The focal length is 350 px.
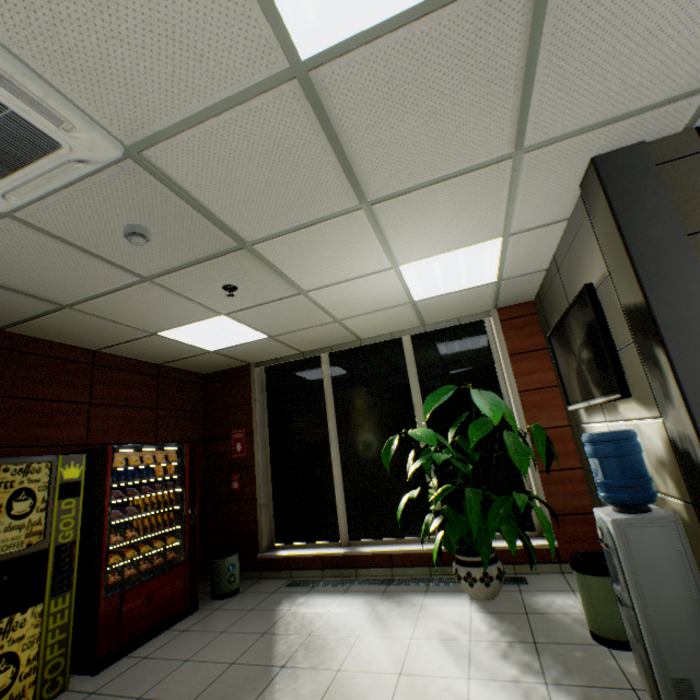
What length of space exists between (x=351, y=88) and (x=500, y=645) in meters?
3.99

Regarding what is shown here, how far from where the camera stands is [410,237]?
2.93 metres

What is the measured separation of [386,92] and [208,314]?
9.65 ft

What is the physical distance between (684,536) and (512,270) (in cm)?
263

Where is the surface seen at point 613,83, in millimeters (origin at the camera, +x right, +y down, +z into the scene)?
(1353, -1370, 1801)

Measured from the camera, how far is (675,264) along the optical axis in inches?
78.9

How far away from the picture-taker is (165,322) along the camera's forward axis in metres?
3.95

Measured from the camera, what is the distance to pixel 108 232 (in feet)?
7.89

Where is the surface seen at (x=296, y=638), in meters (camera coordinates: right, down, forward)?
(-0.51, 2.76, 3.35)

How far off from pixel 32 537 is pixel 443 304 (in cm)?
469

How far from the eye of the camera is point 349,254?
3.06 metres

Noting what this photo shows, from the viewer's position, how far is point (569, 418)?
14.0 feet

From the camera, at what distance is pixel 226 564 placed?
4.69 metres

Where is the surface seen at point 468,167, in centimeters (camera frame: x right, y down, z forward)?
(77, -118, 226)

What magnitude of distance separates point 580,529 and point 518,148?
4.18 m

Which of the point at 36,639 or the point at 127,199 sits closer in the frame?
the point at 127,199

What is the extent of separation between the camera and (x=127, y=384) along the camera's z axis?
4.88 meters

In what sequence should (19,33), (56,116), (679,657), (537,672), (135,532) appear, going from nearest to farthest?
1. (19,33)
2. (56,116)
3. (679,657)
4. (537,672)
5. (135,532)

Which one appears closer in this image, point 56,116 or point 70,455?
point 56,116

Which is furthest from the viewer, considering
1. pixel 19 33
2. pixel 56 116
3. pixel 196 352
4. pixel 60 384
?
pixel 196 352

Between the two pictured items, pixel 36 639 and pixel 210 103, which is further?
pixel 36 639

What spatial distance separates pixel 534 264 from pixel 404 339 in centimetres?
216

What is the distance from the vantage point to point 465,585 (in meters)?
3.62
